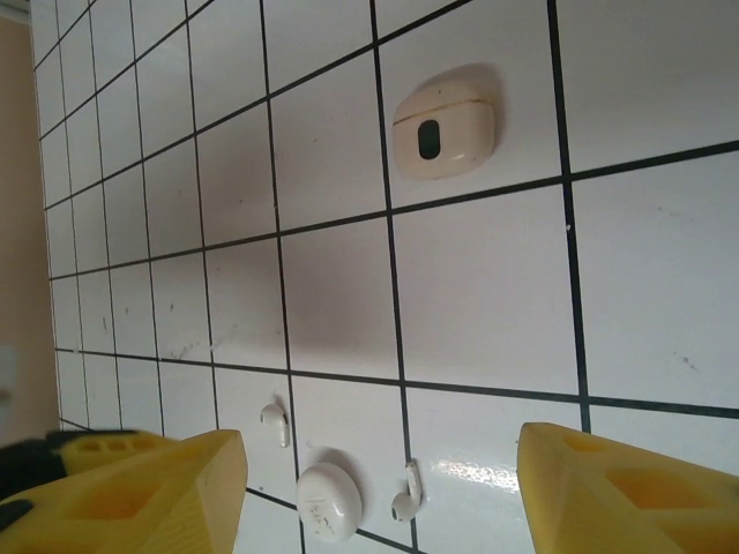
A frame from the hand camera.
Input: Give me the range from the camera to the spot at pixel x=263, y=268. Give it in inches. Digits only.
Output: 13.5
Input: Which is further off, the disc seen at x=329, y=499 or the case seen at x=446, y=121?
Output: disc
Input: I want to know how far the disc seen at x=329, y=499 is from the case seen at x=446, y=121. Give it in inches. Digits only.
Output: 9.1
Input: The spot at pixel x=230, y=188 — depth? Give it in inches. Digits only.
Output: 14.4
Input: Calculate the distance from the spot at pixel x=230, y=188 to the spot at pixel x=652, y=494. Give it in inches. Digits only.
Output: 13.8
Input: What is the range offset of the spot at pixel x=462, y=203 behind the spot at pixel x=652, y=494? Give it in inches. Digits only.
Output: 6.6
Input: the spot at pixel x=472, y=435 or the spot at pixel x=271, y=353 nearer to camera
Output: spot at pixel x=472, y=435
